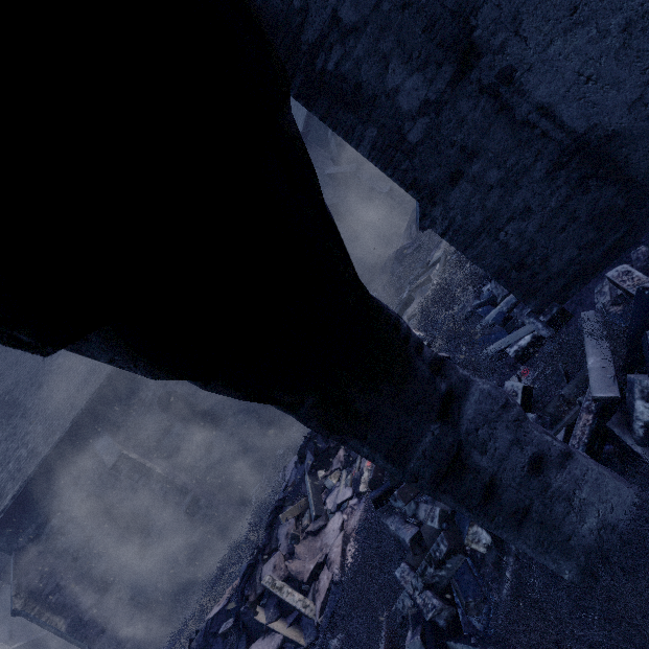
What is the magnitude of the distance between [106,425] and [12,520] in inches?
160

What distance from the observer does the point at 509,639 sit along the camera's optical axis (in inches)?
101

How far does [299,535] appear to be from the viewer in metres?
6.43

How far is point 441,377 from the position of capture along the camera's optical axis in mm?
2178

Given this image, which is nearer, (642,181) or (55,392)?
(642,181)

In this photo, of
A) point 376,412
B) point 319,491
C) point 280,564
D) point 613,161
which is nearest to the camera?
point 376,412

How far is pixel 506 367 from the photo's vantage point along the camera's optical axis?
4.76 m

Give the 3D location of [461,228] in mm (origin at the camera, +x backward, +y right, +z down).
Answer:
(-4270, 1763, -1235)

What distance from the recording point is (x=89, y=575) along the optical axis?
1197 cm

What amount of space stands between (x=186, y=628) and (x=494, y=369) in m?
12.1

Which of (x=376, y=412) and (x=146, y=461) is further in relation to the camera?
(x=146, y=461)

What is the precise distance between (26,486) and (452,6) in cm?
1705

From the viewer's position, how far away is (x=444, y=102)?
375 cm

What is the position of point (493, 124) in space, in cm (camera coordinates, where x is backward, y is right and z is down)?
(-378, 193, -227)

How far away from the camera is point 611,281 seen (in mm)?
3336

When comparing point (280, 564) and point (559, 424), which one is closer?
point (559, 424)

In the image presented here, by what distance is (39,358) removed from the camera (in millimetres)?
14451

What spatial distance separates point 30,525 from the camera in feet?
38.7

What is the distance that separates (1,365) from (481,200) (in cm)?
1994

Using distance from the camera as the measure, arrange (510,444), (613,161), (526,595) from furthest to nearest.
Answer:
(613,161) → (526,595) → (510,444)

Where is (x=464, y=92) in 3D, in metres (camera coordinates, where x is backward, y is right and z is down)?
(-3.69, 1.56, -2.58)

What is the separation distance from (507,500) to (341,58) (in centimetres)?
452

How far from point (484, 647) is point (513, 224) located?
4.24m
